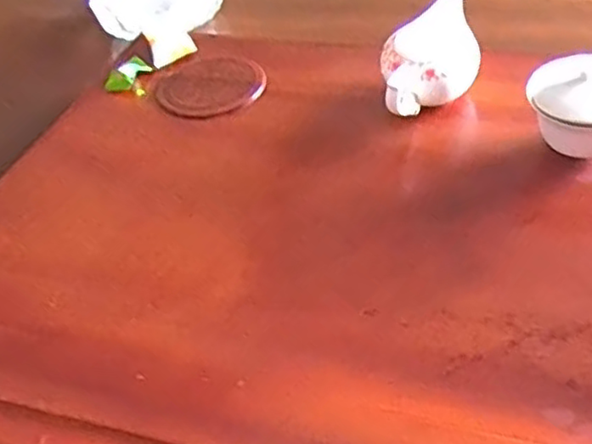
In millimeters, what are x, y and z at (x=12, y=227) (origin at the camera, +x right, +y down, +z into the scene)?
(-205, 5, 512)

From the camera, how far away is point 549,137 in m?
0.482

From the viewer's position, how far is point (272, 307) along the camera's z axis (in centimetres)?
44.3

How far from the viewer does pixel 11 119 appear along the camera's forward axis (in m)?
0.890

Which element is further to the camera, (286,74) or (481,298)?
(286,74)

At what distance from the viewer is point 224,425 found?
375 millimetres

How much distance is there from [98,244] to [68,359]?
3.55 inches

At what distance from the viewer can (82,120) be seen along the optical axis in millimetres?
592

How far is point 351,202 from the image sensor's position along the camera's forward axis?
0.506 m

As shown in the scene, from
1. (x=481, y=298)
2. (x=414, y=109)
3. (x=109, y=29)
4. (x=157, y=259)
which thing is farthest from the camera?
(x=109, y=29)

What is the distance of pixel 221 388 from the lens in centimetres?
39.5

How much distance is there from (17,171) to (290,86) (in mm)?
235

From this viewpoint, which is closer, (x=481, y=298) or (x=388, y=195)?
(x=481, y=298)

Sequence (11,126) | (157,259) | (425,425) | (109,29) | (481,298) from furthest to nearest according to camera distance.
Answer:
(11,126)
(109,29)
(157,259)
(481,298)
(425,425)

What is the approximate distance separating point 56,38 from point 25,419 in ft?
2.138

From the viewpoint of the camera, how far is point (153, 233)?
50.2 centimetres

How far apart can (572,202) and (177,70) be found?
0.376 metres

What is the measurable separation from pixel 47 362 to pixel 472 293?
265 mm

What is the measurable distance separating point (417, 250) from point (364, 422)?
0.141 m

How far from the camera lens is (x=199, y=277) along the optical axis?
0.472 m

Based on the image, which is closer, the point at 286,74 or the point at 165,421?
the point at 165,421

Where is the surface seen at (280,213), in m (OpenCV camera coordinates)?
(-0.011, -0.006, 0.509)

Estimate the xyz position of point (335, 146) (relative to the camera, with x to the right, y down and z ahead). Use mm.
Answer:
(32, -60, 548)
